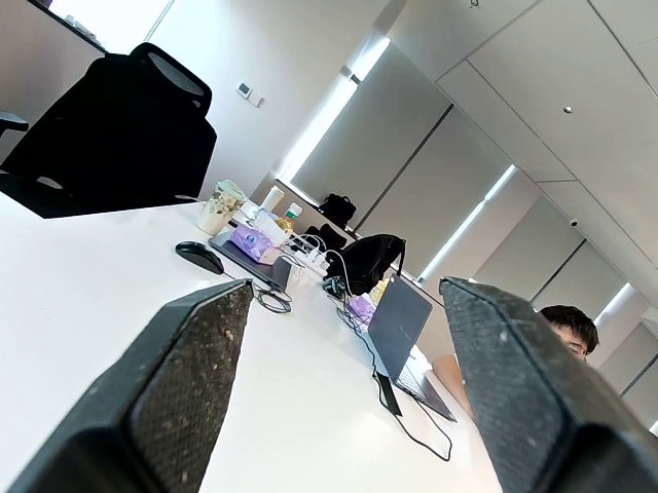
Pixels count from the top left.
Compared with the point at (x=213, y=311), is the point at (x=226, y=213) closer to the camera?
no
I'd like to know the distance between the point at (x=398, y=346) and the point at (x=517, y=330). Use cm. Leave out the unit.
83.6
Is the distance from the camera to the point at (x=114, y=287) smaller than the distance from the camera to the point at (x=82, y=462)?
no
At what distance from the camera does the point at (x=517, y=330) appear in cm? Leave out the unit.
6.4
